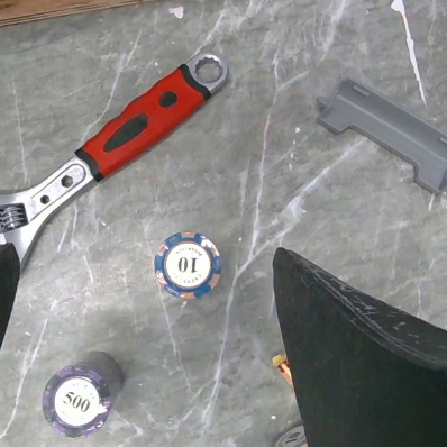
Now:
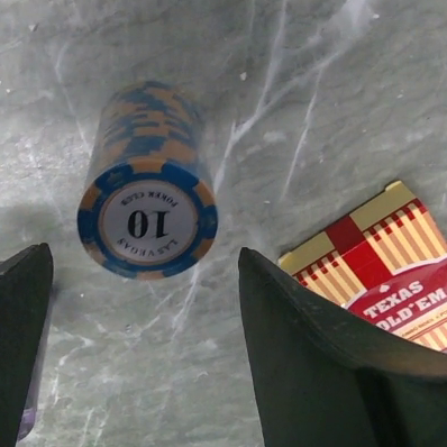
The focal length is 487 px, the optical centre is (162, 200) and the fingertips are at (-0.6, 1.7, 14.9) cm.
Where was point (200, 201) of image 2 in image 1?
[212, 253]
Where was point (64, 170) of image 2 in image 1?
[141, 288]
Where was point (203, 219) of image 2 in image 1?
[213, 263]
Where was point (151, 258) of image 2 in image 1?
[188, 285]
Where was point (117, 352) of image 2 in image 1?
[160, 444]
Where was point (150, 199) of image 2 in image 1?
[189, 251]
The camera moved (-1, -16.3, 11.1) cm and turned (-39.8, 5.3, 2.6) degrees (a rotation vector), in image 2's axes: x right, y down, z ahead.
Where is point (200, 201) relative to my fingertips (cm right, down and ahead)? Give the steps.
Same point in image 1: (212, 253)
Lens distortion: small
Without the rotation = (212, 253) rotated by (39.8, -5.3, -2.6) degrees = (164, -125)
Parallax in y = -125 - 201 = -326 px
Pixels from centre = -125 - 200 = -325 px
Depth = (focal length * move down - pixels from centre * move ahead) / parallax = (487 * (-16.3) - (-325) * 11.1) / (-326) = (-7938.1 - (-3607.5)) / (-326) = -4330.6 / (-326) = 13.3 cm
Right of the camera = (x - centre x) * depth / focal length = (200 - 162) * 13.3 / 487 = 1.0 cm
Down from the camera = (y - centre y) * depth / focal length = (201 - 200) * 13.3 / 487 = 0.0 cm
From the fingertips = (right, down, depth) - fingertips = (1.0, 0.0, 13.3) - (-0.6, 1.7, 14.9) = (1.6, -1.7, -1.6) cm
Between the fingers? no
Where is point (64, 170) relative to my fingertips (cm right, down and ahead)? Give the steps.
Same point in image 1: (141, 288)
Lens distortion: small
Without the rotation = (141, 288) rotated by (39.8, -5.3, -2.6) degrees = (84, -75)
Parallax in y = -75 - 170 = -245 px
Pixels from centre = -75 - 200 = -275 px
Depth = (focal length * move down - pixels from centre * move ahead) / parallax = (487 * (-16.3) - (-275) * 11.1) / (-245) = (-7938.1 - (-3052.5)) / (-245) = -4885.6 / (-245) = 19.9 cm
Right of the camera = (x - centre x) * depth / focal length = (64 - 162) * 19.9 / 487 = -4.0 cm
Down from the camera = (y - centre y) * depth / focal length = (170 - 200) * 19.9 / 487 = -1.2 cm
From the fingertips = (right, down, depth) - fingertips = (-4.0, -1.2, 19.9) - (-0.6, 1.7, 14.9) = (-3.4, -2.9, 5.0) cm
Between the fingers? no
